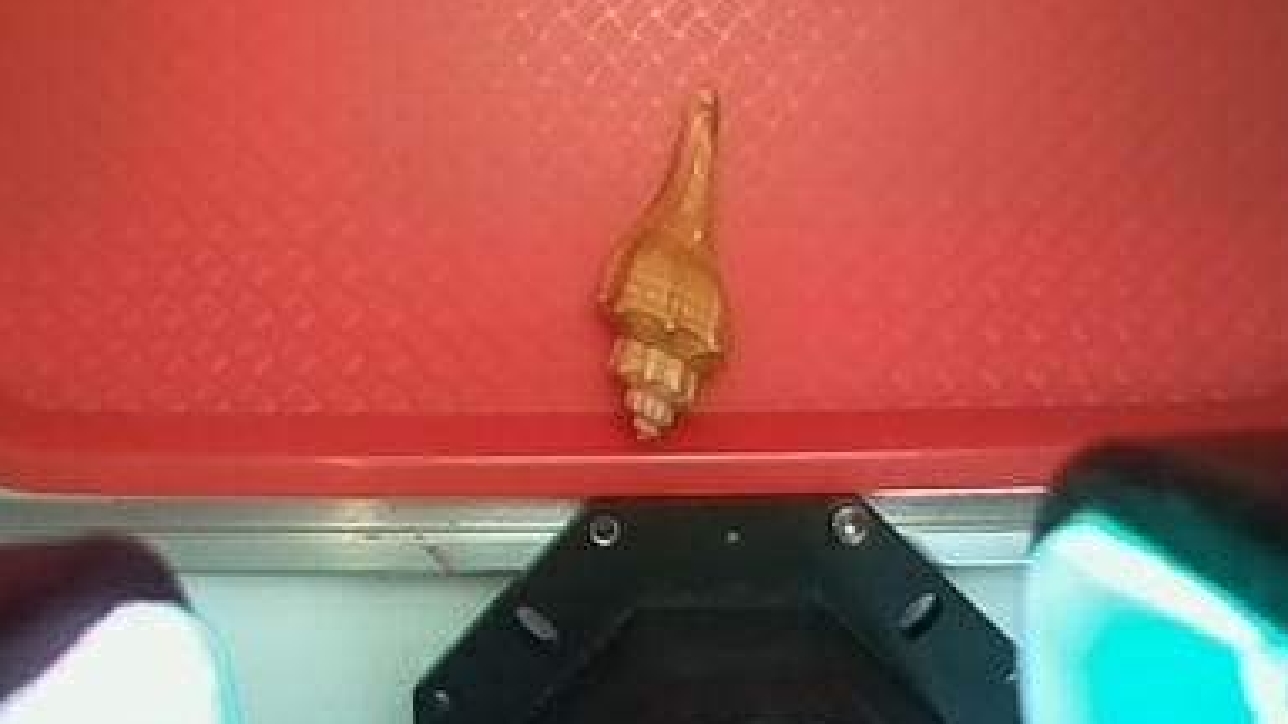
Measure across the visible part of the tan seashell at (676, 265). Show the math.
Real span ≈ 2.6 cm
Edges: (609, 270), (716, 263)
Apparent span = √((716 - 609)² + (270 - 263)²) = 107 px
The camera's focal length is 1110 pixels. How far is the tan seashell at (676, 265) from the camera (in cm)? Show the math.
Distance = focal length · real span / apparent span = 1110 · 2.6 / 107 = 27.0 cm
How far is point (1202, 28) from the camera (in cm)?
29.5
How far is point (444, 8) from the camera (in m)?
0.291
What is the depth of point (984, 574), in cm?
28.8
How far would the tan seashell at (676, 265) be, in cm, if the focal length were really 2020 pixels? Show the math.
Distance = focal length · real span / apparent span = 2020 · 2.6 / 107 = 49.1 cm
